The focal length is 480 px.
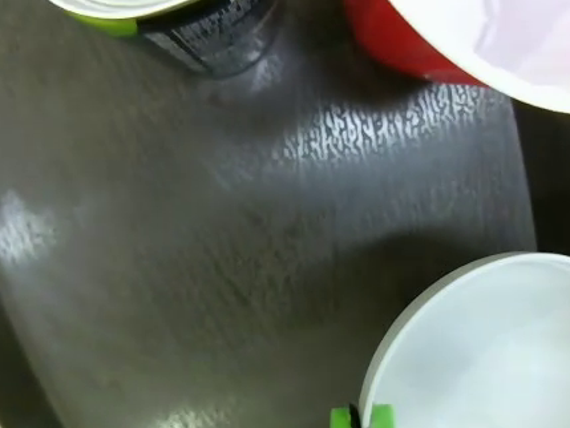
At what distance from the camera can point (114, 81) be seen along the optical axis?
0.18m

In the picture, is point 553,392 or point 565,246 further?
point 565,246

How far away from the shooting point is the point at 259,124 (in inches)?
7.19

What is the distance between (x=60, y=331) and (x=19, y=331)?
0.84 inches

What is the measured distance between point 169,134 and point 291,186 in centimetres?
5.2

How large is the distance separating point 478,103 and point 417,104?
0.096 feet

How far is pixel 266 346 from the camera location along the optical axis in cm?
20.3

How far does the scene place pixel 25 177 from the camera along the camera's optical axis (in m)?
0.18

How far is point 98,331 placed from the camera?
0.19m

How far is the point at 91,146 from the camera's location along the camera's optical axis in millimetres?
181

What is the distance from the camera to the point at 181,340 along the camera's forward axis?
0.20 meters

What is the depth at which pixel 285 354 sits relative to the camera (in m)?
0.20

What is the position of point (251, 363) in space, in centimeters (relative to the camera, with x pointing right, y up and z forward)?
(-1.5, -6.5, 20.4)

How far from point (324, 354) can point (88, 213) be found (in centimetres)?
11.8

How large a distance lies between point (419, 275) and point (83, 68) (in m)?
0.17

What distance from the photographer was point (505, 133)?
19.7cm

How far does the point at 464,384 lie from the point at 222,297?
4.02 inches

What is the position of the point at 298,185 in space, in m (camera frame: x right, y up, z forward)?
(0.005, 0.011, 0.189)

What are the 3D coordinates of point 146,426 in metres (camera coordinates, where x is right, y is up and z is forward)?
(-0.067, -0.098, 0.205)
